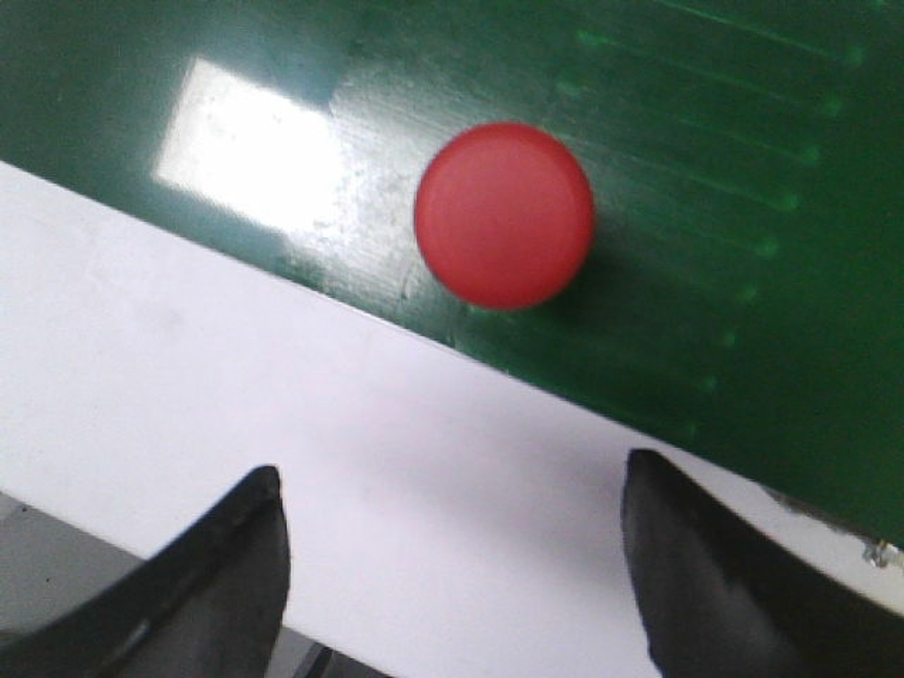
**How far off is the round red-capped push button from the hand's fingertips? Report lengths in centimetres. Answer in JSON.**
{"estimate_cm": 5.2}

